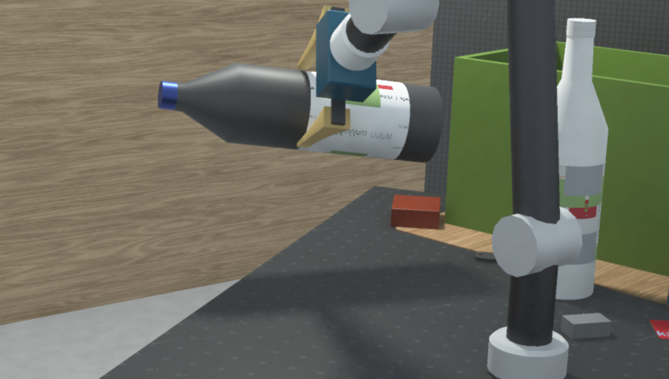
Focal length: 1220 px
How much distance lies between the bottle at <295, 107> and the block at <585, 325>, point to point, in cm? 38
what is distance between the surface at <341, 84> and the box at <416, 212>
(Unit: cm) 43
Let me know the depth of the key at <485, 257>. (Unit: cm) 146
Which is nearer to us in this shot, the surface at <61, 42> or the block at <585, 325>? block at <585, 325>
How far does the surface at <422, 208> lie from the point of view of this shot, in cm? 158
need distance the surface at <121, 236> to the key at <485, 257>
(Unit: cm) 263
